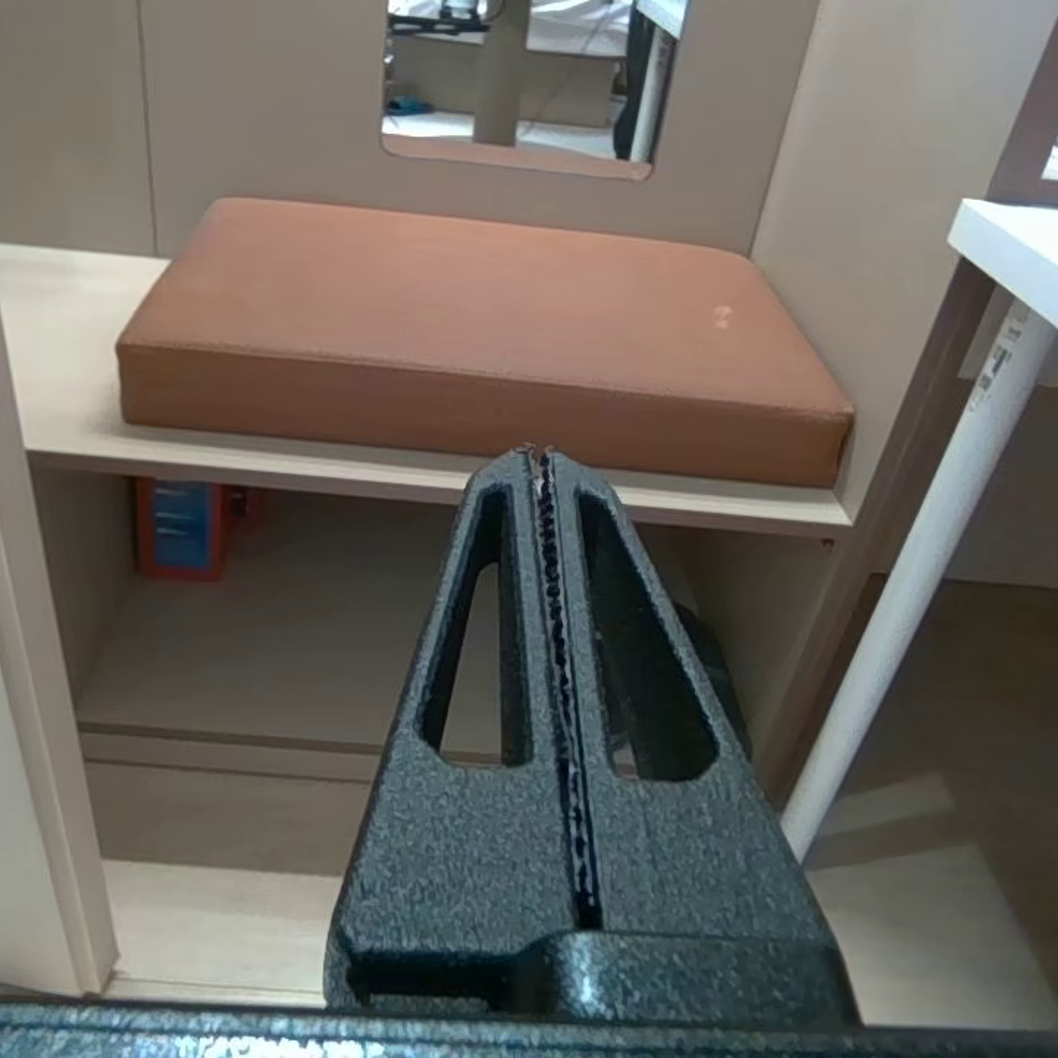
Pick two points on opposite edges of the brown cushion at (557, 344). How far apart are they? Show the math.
Actual size ≈ 68.3 cm
Edge pixels: (142, 306), (827, 370)
Apparent size = √((827 − 142)² + (370 − 306)²) = 688 px
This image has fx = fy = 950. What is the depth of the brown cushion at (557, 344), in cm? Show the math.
Depth = focal length × actual size ÷ apparent size = 950 × 68.3 ÷ 688 = 94.3 cm
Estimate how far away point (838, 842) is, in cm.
111.9
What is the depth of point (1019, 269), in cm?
65.0
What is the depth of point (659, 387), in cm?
88.9
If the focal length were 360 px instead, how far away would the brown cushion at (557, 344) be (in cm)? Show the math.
Depth = focal length × actual size ÷ apparent size = 360 × 68.3 ÷ 688 = 35.7 cm
